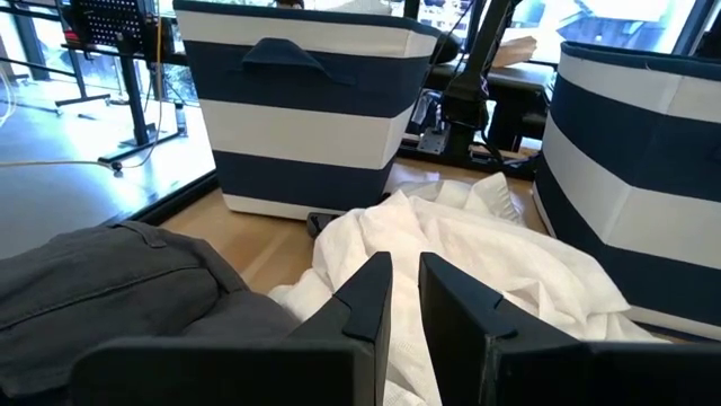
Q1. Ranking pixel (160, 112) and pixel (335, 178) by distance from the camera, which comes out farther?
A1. pixel (160, 112)

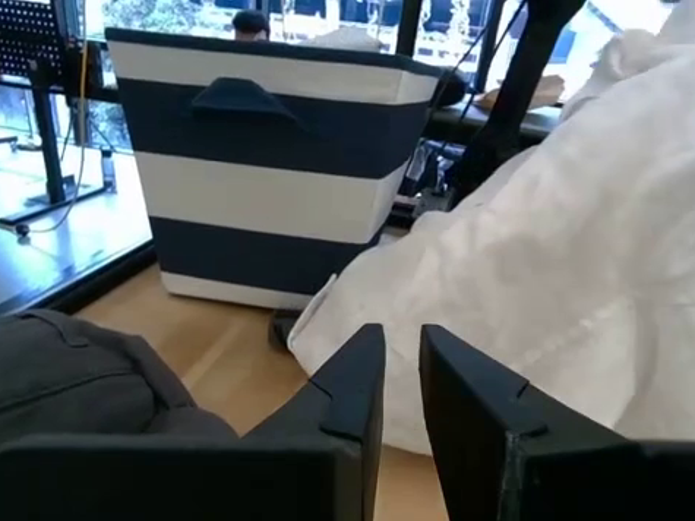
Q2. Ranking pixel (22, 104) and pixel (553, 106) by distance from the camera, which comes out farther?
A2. pixel (22, 104)

